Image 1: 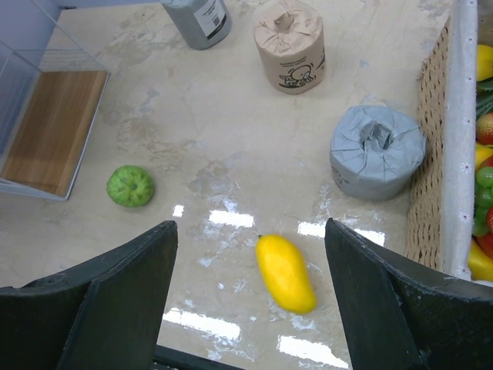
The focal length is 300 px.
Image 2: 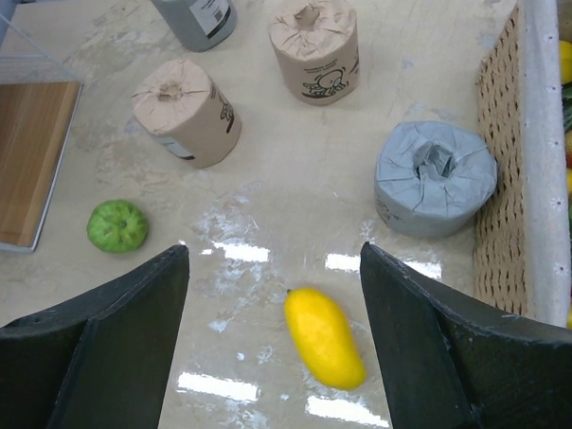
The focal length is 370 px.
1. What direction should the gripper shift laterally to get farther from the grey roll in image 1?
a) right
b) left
b
